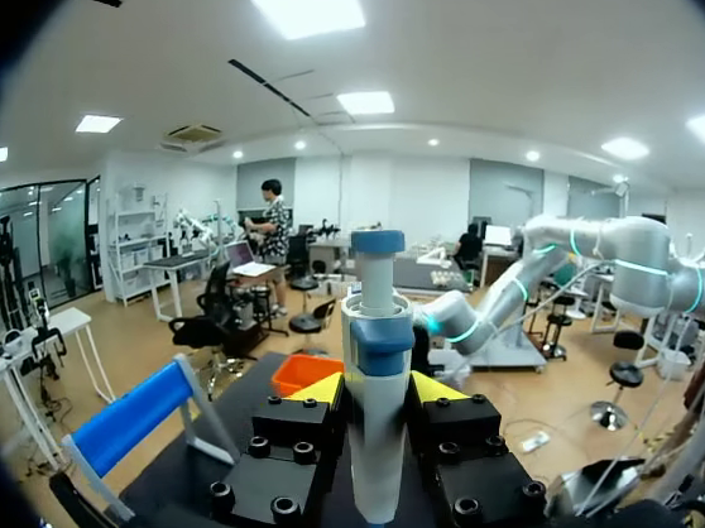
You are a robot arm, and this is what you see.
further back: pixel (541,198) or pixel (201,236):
pixel (541,198)
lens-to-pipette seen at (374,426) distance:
8 cm
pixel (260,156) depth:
528 cm
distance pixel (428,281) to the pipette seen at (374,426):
205 cm
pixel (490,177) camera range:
473 cm
